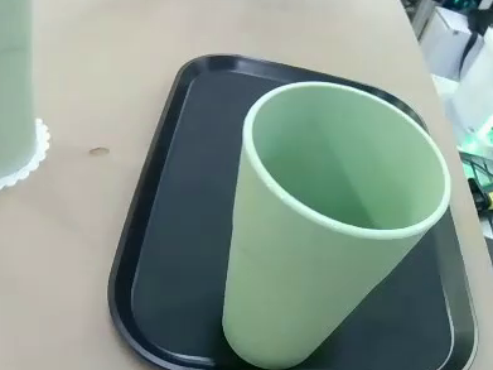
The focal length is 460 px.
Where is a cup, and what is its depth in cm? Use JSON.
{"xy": [344, 181], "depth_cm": 23.5}
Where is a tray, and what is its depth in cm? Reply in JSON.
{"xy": [411, 328], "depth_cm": 32.5}
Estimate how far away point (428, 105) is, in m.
0.524
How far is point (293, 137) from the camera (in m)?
0.213
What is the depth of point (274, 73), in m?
0.466
